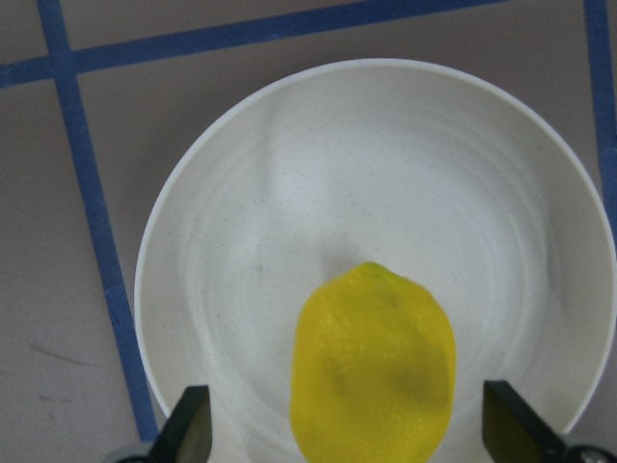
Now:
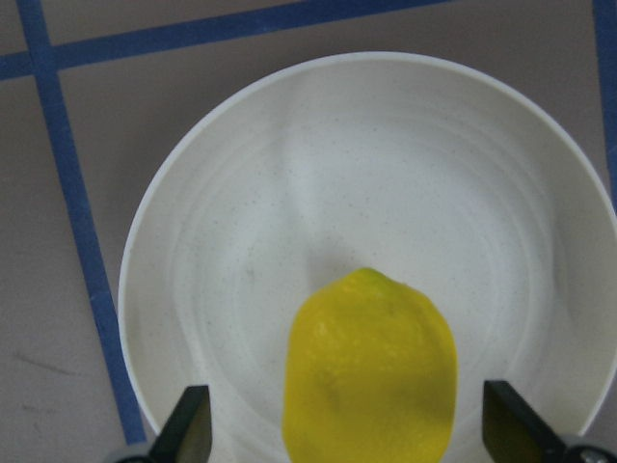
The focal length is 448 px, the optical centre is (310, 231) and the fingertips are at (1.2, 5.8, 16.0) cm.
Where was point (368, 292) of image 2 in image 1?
[372, 285]
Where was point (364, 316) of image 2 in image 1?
[368, 307]
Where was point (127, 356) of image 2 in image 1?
[142, 347]
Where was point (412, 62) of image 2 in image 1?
[412, 68]
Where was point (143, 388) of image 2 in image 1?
[156, 377]
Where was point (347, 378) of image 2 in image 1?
[352, 364]
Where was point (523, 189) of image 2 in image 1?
[519, 189]
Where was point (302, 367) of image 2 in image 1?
[309, 355]
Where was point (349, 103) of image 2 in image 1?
[353, 107]
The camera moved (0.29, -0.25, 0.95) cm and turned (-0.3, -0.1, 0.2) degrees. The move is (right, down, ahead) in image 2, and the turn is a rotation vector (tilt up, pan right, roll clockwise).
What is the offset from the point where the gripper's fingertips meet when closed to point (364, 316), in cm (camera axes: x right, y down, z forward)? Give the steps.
Same point in image 1: (368, 307)
Lens distortion: small
With the camera's turn undone = (368, 307) rotated by (0.3, 0.1, -0.2) degrees = (369, 304)
Shift in y = 304 - 316 = -12 px
Pixels from centre = 304 - 231 = 73 px
Depth = (focal length × move down - pixels from centre × move ahead) / shift = (448 × (-0.25) - 73 × 0.95) / (-12) = (-112 - 69.35) / (-12) = -181.35 / (-12) = 15.1 cm
Right of the camera = (x - centre x) × depth / focal length = (364 - 310) × 15.1 / 448 = 1.8 cm
Down from the camera = (y - centre y) × depth / focal length = (316 - 231) × 15.1 / 448 = 2.9 cm
Offset = (right, down, depth) - fingertips = (1.8, 2.9, 15.1) - (1.2, 5.8, 16.0) = (0.6, -2.9, -0.9) cm
Between the fingers? no
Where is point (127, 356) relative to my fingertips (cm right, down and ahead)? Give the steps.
Same point in image 1: (142, 347)
Lens distortion: small
With the camera's turn undone = (142, 347) rotated by (0.3, 0.1, -0.2) degrees = (144, 345)
Shift in x = 144 - 127 = 17 px
Pixels from centre = 144 - 310 = -166 px
Depth = (focal length × move right - pixels from centre × move ahead) / shift = (448 × 0.29 - (-166) × 0.95) / 17 = (129.92 - (-157.7)) / 17 = 287.62 / 17 = 16.9 cm
Right of the camera = (x - centre x) × depth / focal length = (127 - 310) × 16.9 / 448 = -6.9 cm
Down from the camera = (y - centre y) × depth / focal length = (356 - 231) × 16.9 / 448 = 4.7 cm
Offset = (right, down, depth) - fingertips = (-6.9, 4.7, 16.9) - (1.2, 5.8, 16.0) = (-8.1, -1.1, 0.9) cm
Between the fingers? no
